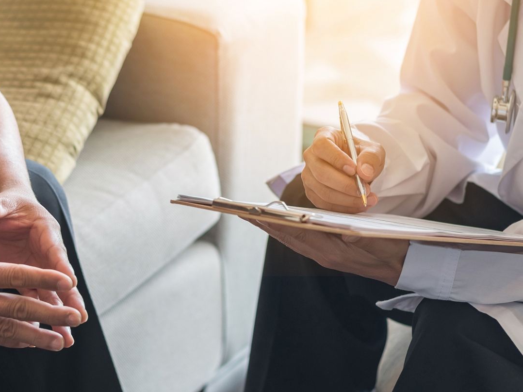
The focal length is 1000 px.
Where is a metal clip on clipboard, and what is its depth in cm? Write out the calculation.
Location: (253, 208)
Opposite edges: (178, 197), (321, 217)
Apparent size = √((321 − 178)² + (217 − 197)²) = 144 px
Real size ≈ 14.6 cm
Depth = focal length × real size ÷ apparent size = 1000 × 14.6 ÷ 144 = 101.4 cm
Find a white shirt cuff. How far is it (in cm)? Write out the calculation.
Location: (429, 270)
Opposite edges: (395, 286), (459, 255)
Apparent size = √((459 − 395)² + (286 − 255)²) = 71 px
Real size ≈ 8.1 cm
Depth = focal length × real size ÷ apparent size = 1000 × 8.1 ÷ 71 = 114.1 cm
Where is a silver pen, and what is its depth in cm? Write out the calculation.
Location: (351, 147)
Opposite edges: (340, 101), (365, 205)
Apparent size = √((365 − 340)² + (205 − 101)²) = 107 px
Real size ≈ 12.8 cm
Depth = focal length × real size ÷ apparent size = 1000 × 12.8 ÷ 107 = 119.6 cm
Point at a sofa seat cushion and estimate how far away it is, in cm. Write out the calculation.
Location: (137, 201)
Opposite edges: (94, 303), (171, 124)
Apparent size = √((171 − 94)² + (303 − 124)²) = 195 px
Real size ≈ 29.9 cm
Depth = focal length × real size ÷ apparent size = 1000 × 29.9 ÷ 195 = 153.3 cm
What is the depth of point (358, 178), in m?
1.154
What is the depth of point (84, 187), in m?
1.503
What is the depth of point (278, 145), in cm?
185.6
